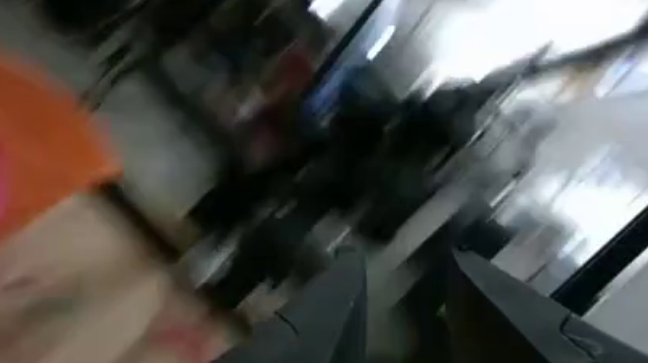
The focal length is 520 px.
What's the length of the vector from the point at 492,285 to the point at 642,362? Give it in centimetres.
2.8
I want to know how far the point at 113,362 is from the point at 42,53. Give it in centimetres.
360.7
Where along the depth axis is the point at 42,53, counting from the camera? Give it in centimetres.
356.1
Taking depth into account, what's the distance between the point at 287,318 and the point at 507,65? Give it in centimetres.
379.2
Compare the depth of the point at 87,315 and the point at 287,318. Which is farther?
point at 87,315
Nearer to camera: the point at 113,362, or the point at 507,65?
point at 113,362
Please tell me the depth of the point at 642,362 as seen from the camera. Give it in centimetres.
5.8
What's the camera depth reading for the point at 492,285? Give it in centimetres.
8.4
